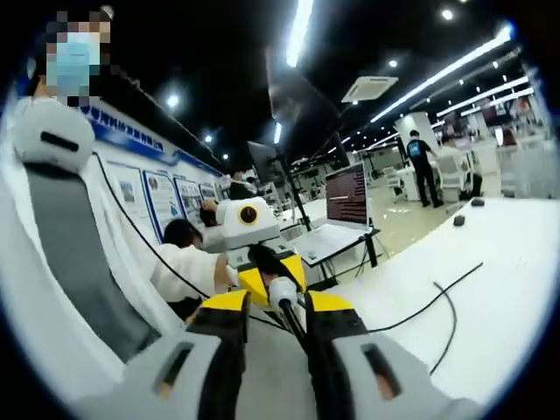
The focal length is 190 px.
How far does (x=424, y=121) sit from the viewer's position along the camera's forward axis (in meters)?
4.14

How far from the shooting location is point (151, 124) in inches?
88.05

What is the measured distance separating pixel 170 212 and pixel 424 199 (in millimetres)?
4546

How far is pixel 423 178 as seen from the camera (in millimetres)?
2831

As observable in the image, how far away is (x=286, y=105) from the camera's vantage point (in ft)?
2.36

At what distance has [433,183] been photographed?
8.677 feet

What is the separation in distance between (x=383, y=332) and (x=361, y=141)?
6.14 metres

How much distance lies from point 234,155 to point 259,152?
3890 millimetres

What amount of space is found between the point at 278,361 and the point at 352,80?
138.18 inches

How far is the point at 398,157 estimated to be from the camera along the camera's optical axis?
492.3cm

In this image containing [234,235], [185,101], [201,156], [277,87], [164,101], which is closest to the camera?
[234,235]

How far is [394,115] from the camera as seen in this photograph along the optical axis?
4716mm

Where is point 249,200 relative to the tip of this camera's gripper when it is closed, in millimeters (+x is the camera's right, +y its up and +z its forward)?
(-46, 78, 134)

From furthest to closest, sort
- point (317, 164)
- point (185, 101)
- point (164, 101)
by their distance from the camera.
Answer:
1. point (317, 164)
2. point (185, 101)
3. point (164, 101)

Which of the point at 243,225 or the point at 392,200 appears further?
the point at 392,200

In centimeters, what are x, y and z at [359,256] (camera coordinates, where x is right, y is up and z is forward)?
(96.4, -54.2, 205.9)

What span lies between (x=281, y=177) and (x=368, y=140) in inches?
196.66

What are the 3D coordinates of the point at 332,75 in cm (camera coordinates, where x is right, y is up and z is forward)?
(89.5, 234.0, 244.6)

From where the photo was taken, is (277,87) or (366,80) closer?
(277,87)

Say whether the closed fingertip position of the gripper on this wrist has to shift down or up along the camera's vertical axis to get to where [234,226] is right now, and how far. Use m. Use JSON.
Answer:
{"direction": "up", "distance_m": 0.042}

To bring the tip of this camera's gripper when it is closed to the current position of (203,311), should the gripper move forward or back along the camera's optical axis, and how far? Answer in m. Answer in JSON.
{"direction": "back", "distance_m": 0.046}

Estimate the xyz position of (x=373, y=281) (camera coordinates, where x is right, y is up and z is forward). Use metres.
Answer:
(0.316, -0.234, 0.538)

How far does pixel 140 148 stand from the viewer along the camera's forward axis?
73.50 inches

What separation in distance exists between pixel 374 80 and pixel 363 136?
3.18 metres

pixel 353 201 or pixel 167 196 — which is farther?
pixel 167 196

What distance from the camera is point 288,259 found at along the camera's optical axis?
19.0 centimetres

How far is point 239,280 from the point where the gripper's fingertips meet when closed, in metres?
0.07
